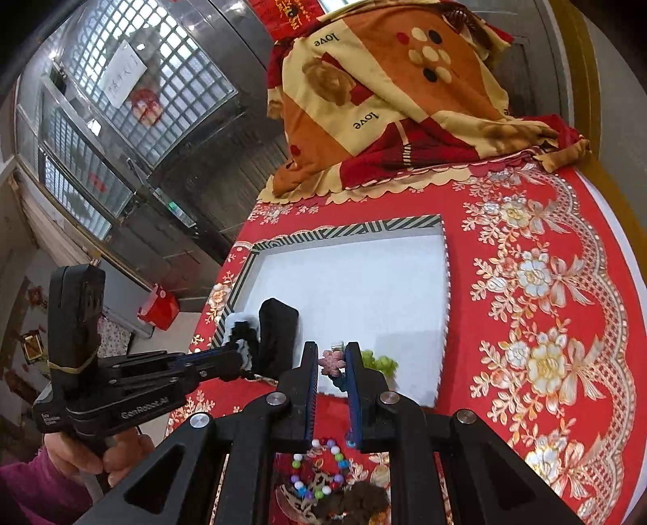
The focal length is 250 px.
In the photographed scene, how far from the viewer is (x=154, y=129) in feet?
2.211

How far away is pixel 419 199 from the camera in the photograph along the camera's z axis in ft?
1.206

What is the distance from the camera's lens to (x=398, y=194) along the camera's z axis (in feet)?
1.298

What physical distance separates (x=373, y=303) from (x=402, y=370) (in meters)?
0.093

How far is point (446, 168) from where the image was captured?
1.212ft

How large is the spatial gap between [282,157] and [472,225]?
687 mm

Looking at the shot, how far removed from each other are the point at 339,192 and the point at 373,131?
157mm

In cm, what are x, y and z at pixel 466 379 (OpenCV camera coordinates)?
(13.9, 9.2, 20.7)

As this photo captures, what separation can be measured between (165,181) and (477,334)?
1286mm

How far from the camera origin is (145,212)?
1.008 meters

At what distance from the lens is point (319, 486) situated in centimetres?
19.2

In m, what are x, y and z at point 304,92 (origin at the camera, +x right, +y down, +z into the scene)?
(-0.049, -0.434, 0.431)

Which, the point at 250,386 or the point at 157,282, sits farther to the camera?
the point at 157,282

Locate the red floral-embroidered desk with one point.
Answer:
(546,323)

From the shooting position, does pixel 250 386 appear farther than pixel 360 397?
Yes

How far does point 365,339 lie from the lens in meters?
0.282

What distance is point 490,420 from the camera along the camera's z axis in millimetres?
172
